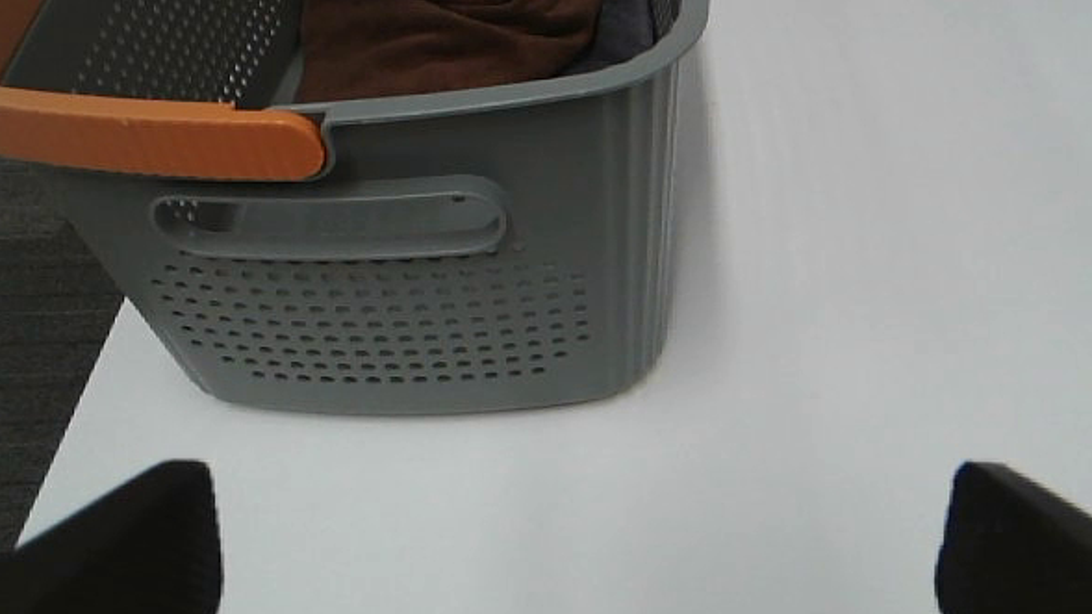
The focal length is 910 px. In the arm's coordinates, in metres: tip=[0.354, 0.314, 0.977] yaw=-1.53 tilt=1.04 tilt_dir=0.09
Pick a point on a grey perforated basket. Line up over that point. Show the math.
Grey perforated basket: at (421, 307)
Where the gripper would land: below the picture
Error right in the picture ≈ -0.066 m
Error up in the picture ≈ 0.148 m
Picture right, in the arm's axes = (cos(yaw), sin(yaw)) = (cos(-1.53), sin(-1.53)) = (0.041, -0.999)
Picture up, in the arm's axes = (-sin(yaw), cos(yaw)) = (0.999, 0.041)
Move = error right × picture right + error up × picture up = -0.066 × (0.041, -0.999) + 0.148 × (0.999, 0.041) = (0.145, 0.072) m
Goal = tip + move = (0.354, 0.314) + (0.145, 0.072) = (0.499, 0.386) m
Distance to move = √(0.145² + 0.072²) = 0.162 m
Already lined up (within 0.02 m)? 0.162 ≥ 0.02, so no
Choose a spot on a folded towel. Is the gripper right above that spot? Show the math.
Folded towel: at (447, 0)
Where the gripper would land: below the picture
Error right in the picture ≈ -0.083 m
Error up in the picture ≈ 0.378 m
Picture right, in the arm's axes = (cos(yaw), sin(yaw)) = (cos(-1.53), sin(-1.53)) = (0.041, -0.999)
Picture up, in the arm's axes = (-sin(yaw), cos(yaw)) = (0.999, 0.041)
Move = error right × picture right + error up × picture up = -0.083 × (0.041, -0.999) + 0.378 × (0.999, 0.041) = (0.374, 0.098) m
Goal = tip + move = (0.354, 0.314) + (0.374, 0.098) = (0.728, 0.412) m
Distance to move = √(0.374² + 0.098²) = 0.387 m
Lined up (within 0.02 m)? 0.387 ≥ 0.02, so no
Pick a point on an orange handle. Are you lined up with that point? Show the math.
Orange handle: at (162, 128)
Where the gripper would land: below the picture
Error right in the picture ≈ -0.117 m
Error up in the picture ≈ 0.140 m
Picture right, in the arm's axes = (cos(yaw), sin(yaw)) = (cos(-1.53), sin(-1.53)) = (0.041, -0.999)
Picture up, in the arm's axes = (-sin(yaw), cos(yaw)) = (0.999, 0.041)
Move = error right × picture right + error up × picture up = -0.117 × (0.041, -0.999) + 0.140 × (0.999, 0.041) = (0.135, 0.123) m
Goal = tip + move = (0.354, 0.314) + (0.135, 0.123) = (0.489, 0.437) m
Distance to move = √(0.135² + 0.123²) = 0.183 m
Lined up (within 0.02 m)? 0.183 ≥ 0.02, so no
